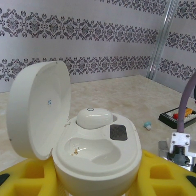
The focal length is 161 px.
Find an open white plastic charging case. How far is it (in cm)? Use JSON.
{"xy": [94, 150], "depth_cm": 7.2}
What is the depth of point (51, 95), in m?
0.088
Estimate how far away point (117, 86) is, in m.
0.684
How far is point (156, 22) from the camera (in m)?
0.775
